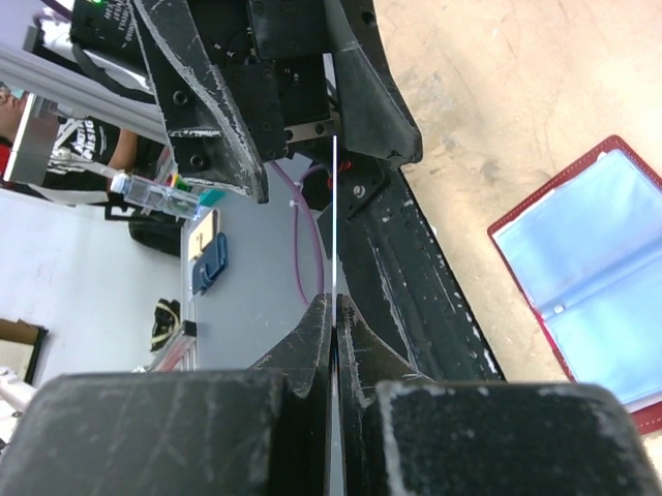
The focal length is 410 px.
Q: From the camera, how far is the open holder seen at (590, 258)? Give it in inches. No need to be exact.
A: About 10 in.
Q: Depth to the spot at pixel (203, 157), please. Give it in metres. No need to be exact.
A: The camera is 0.20 m from the spot at pixel (203, 157).
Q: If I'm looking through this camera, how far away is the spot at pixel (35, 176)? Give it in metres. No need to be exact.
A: 1.10 m from the camera.
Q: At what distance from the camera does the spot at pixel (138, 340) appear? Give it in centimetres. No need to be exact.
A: Roughly 243 cm from the viewpoint.
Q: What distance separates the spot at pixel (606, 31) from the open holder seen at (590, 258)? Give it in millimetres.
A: Best guess: 164 mm.
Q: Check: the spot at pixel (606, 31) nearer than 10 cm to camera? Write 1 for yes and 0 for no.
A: 0
